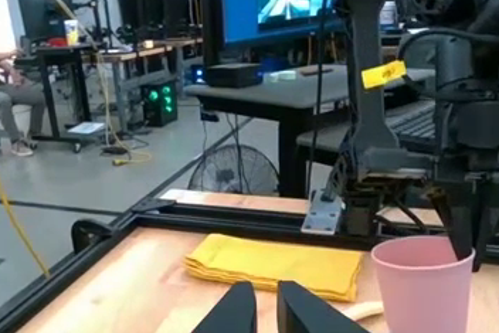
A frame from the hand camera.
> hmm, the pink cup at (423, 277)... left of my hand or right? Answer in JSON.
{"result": "right"}
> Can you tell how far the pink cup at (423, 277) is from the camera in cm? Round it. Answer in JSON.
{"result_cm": 36}
